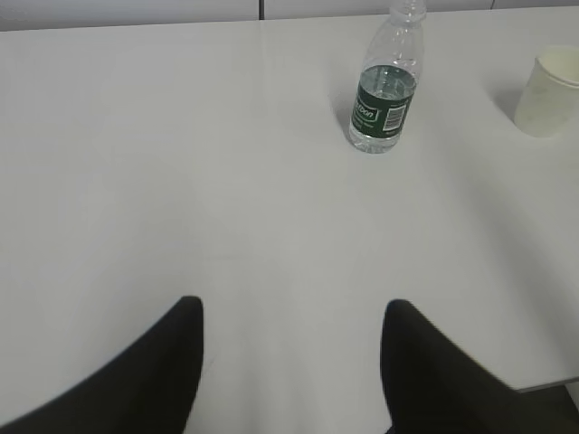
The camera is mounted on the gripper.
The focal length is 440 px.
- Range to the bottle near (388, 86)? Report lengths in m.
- 0.439 m
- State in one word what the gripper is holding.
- Nothing
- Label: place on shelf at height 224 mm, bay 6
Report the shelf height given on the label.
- 224 mm
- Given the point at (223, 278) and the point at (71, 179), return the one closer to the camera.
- the point at (223, 278)
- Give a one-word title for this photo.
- Tabletop
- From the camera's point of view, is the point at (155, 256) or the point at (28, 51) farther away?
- the point at (28, 51)
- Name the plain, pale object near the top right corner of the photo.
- a white cup
